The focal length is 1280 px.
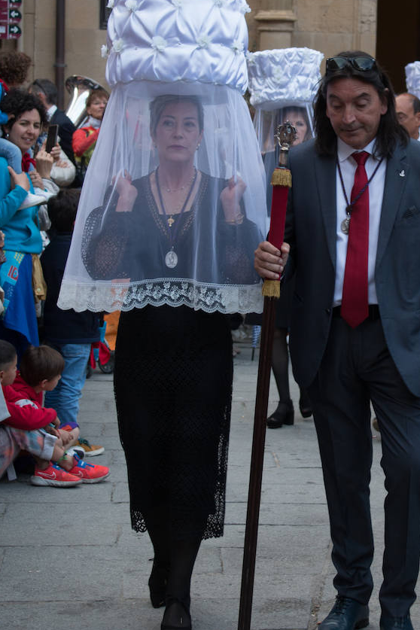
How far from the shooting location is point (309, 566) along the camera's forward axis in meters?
5.08

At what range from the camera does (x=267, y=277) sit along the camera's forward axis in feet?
13.1

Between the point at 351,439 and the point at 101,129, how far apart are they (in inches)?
52.8

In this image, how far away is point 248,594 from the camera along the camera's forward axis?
4.08m

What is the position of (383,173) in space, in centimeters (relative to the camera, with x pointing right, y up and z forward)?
(57, 46, 414)

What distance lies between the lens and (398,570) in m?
4.13

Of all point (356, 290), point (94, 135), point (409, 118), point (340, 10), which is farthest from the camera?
point (340, 10)

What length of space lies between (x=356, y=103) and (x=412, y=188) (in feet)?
1.08

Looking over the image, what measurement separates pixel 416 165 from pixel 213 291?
30.7 inches

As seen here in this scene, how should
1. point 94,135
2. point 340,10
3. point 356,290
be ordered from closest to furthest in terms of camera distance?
point 356,290 → point 94,135 → point 340,10

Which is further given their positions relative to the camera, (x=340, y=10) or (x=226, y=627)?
(x=340, y=10)

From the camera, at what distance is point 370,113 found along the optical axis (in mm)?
4087

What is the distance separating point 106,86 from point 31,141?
234 inches

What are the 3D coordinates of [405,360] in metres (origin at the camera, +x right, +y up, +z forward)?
(0.62, -0.15, 4.04)

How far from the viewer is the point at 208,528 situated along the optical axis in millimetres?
4434

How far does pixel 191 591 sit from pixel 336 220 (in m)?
1.56

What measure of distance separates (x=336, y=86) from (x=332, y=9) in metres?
10.1

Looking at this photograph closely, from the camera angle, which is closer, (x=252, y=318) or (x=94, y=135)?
(x=252, y=318)

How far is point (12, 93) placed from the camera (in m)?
7.42

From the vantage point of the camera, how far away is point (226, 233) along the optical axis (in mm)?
4225

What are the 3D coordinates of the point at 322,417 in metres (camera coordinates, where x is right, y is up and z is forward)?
(0.38, -0.34, 4.27)

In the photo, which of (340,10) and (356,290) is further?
(340,10)

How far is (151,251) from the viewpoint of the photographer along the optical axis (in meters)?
4.23
